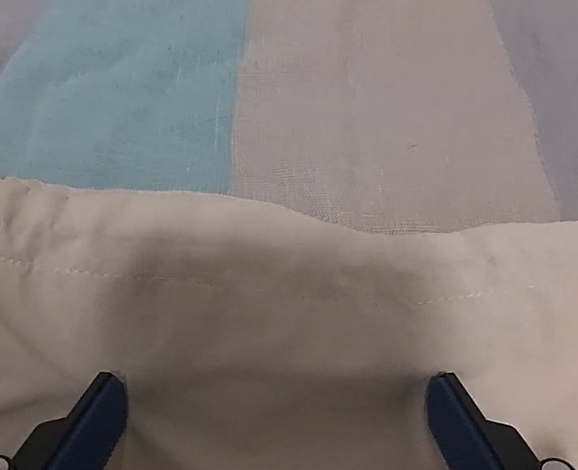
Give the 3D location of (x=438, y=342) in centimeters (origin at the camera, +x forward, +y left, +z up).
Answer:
(12.6, -4.6, -3.3)

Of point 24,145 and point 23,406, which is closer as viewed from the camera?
point 23,406

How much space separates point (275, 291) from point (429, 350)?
51 mm

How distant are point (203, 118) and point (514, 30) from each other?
7.38 inches

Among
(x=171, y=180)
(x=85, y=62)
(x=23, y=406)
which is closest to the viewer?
(x=23, y=406)

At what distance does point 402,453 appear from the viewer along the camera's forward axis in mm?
118

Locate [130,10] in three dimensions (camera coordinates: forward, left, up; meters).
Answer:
(0.225, 0.093, 0.135)

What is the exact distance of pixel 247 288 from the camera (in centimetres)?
13.1

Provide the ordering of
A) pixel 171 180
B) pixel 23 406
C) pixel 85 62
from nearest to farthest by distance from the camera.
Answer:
1. pixel 23 406
2. pixel 171 180
3. pixel 85 62

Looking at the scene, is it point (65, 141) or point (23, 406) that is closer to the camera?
point (23, 406)

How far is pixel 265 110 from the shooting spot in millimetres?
192

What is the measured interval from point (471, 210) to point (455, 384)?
0.09 metres

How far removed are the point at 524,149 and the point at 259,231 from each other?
13.8 cm

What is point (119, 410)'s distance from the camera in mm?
111

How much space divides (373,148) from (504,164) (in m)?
0.06

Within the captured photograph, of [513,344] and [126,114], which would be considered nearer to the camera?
[513,344]

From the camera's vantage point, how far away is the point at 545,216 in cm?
17.1

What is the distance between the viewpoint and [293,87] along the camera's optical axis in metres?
0.20

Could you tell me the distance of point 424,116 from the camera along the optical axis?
19.1 cm

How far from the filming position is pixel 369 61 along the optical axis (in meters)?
0.20

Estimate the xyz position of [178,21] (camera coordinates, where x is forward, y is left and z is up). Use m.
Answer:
(0.219, 0.060, 0.120)

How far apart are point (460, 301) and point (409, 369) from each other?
0.03 m

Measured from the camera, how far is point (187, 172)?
178 mm
